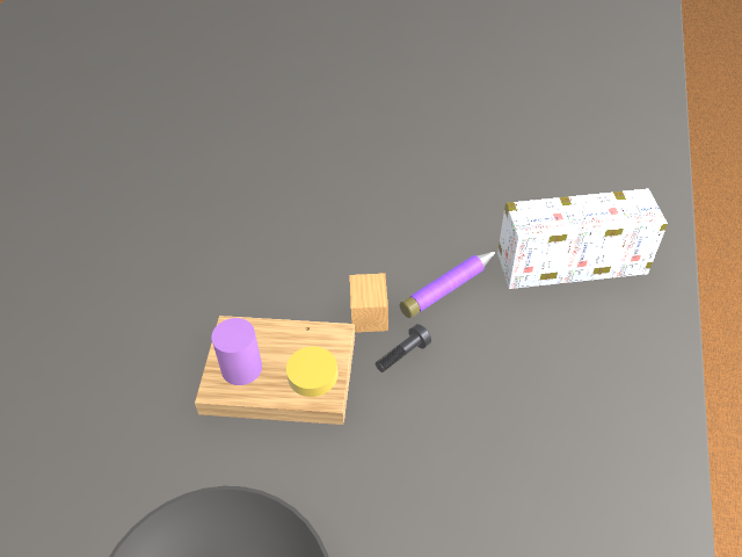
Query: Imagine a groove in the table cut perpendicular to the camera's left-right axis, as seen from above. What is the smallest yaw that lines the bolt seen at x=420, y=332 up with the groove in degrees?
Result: About 49°
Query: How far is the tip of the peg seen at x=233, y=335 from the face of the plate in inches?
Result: About 2 inches
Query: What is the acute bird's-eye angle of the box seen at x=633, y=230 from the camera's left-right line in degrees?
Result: About 7°
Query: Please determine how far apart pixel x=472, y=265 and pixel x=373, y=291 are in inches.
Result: About 4 inches
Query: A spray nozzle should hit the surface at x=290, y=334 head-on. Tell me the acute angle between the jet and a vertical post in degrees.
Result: About 0°
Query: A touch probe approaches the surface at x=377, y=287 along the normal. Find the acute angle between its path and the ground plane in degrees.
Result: About 90°
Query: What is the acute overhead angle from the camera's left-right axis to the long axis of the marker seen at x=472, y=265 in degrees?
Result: About 39°
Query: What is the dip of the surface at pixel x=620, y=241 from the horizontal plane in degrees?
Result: About 90°
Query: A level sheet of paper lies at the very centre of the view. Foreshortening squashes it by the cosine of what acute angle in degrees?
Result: About 41°
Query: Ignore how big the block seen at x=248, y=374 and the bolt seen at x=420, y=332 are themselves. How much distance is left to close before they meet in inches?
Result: About 1 inch
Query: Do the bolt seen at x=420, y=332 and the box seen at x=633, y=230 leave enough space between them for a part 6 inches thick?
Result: Nope
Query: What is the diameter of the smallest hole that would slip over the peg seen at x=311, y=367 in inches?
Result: About 2 inches
